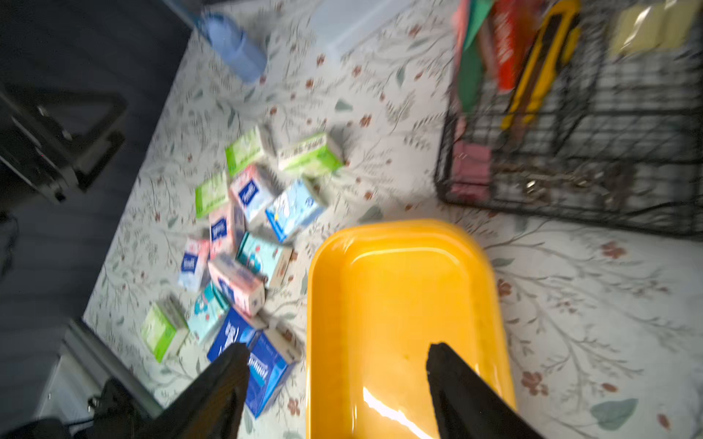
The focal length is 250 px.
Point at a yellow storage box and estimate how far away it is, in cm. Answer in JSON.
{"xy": [402, 296], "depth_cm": 27.3}
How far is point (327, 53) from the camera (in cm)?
37.1
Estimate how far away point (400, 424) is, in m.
0.250
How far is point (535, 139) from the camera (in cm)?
25.0
